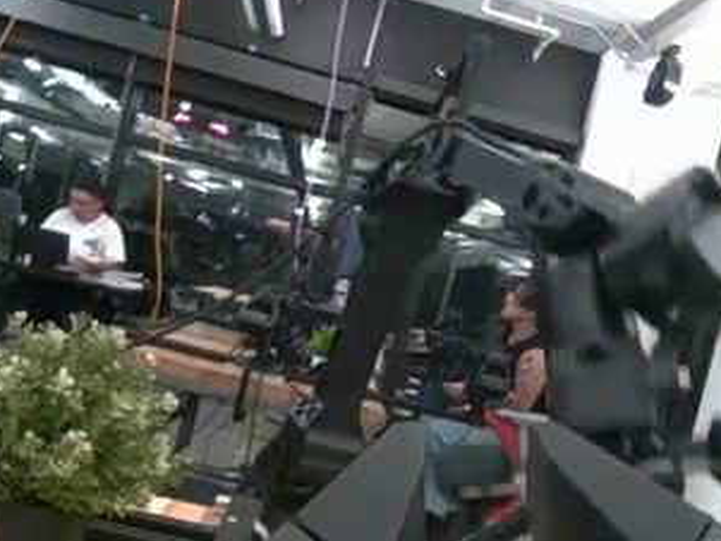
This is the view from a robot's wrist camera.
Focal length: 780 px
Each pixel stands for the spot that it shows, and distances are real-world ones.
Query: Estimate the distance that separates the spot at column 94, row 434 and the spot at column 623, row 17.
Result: around 4.10 m
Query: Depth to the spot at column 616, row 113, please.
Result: around 4.18 m
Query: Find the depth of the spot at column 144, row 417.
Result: around 0.60 m
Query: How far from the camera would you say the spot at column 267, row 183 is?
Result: around 4.17 m
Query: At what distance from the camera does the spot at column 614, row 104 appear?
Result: around 4.19 m
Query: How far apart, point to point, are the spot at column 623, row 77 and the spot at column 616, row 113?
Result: around 0.20 m
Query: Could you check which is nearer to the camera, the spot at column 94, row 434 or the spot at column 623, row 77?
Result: the spot at column 94, row 434
